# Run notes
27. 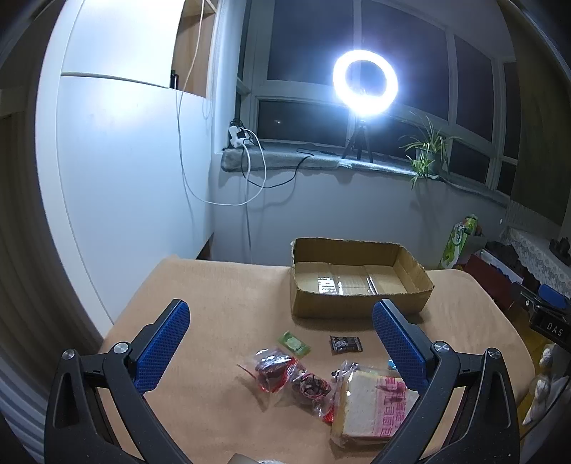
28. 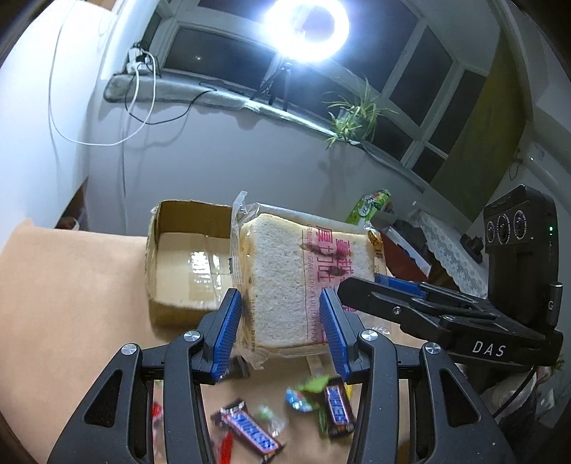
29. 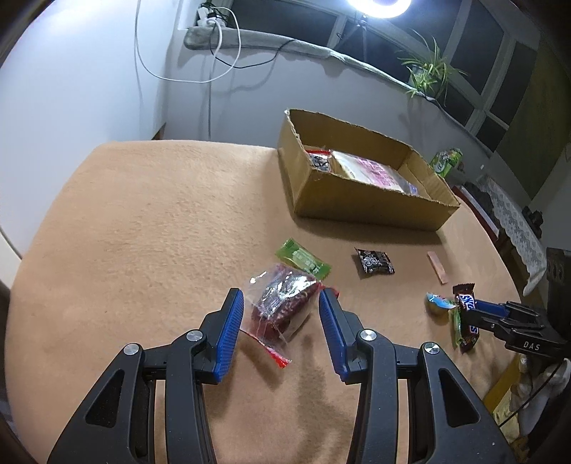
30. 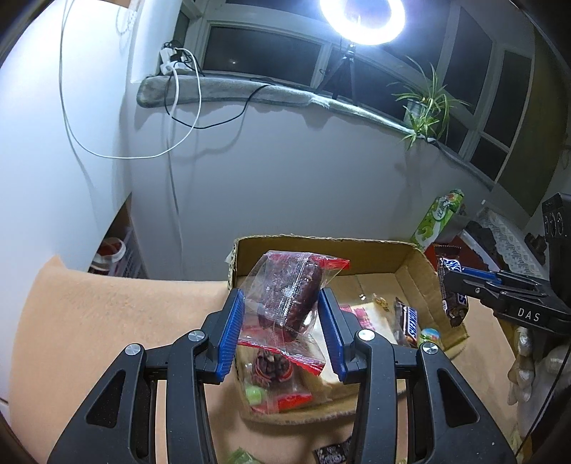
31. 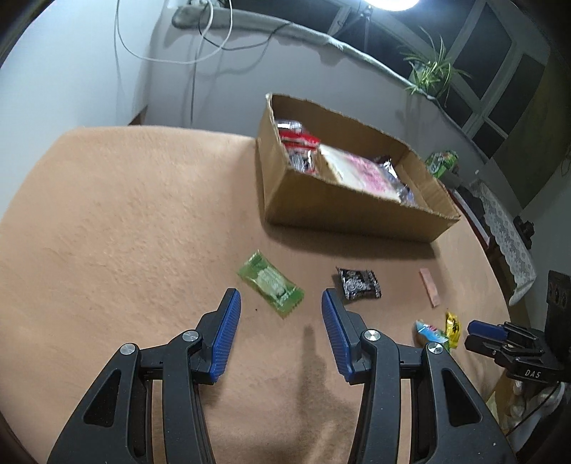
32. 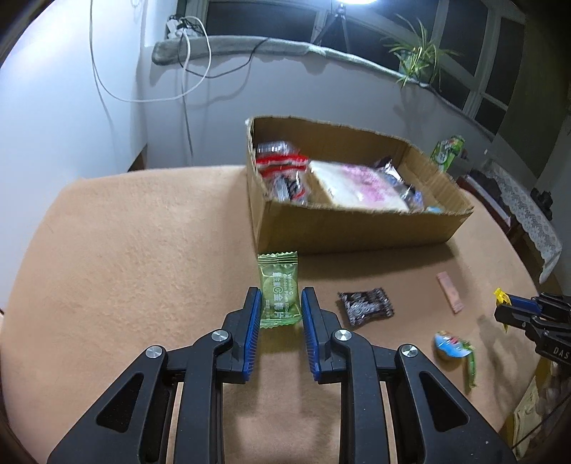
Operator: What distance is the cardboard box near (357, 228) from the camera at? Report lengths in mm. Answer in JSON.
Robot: {"result_mm": 161}
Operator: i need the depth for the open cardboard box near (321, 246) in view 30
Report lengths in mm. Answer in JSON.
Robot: {"result_mm": 244}
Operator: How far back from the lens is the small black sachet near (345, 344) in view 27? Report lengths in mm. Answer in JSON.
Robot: {"result_mm": 285}
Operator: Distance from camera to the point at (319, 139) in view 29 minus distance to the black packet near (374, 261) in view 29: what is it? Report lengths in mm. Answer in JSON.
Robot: {"result_mm": 118}
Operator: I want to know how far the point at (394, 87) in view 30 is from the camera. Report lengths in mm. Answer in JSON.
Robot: {"result_mm": 1052}
